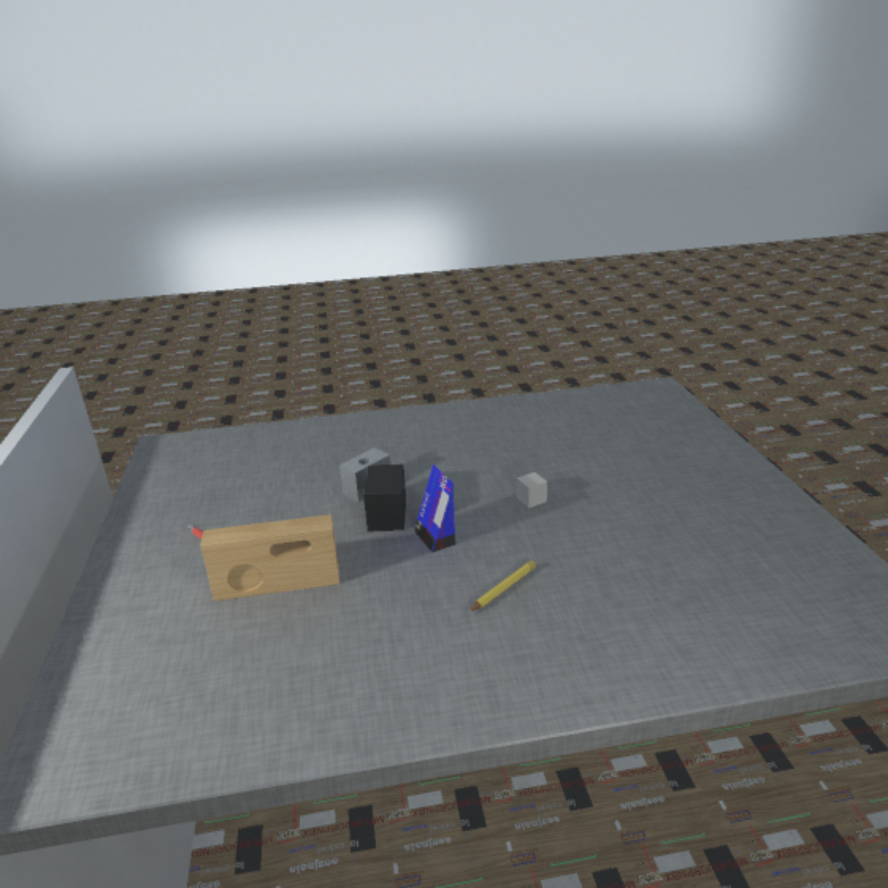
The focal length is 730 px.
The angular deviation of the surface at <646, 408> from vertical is 90 deg.
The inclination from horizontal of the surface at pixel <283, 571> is 90 deg.
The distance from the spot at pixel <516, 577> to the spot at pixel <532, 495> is 16.2 centimeters.
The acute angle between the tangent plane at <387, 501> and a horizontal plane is 88 deg.
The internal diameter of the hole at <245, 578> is 4.0 centimeters.
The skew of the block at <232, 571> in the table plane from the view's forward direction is 82 deg.
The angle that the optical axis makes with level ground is 28 deg.
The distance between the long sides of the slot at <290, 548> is 1.8 centimeters.
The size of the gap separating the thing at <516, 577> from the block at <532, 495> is 12.5 centimeters.
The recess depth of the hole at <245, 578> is 0.6 centimeters.
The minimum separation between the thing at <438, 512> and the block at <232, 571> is 11.2 centimeters.
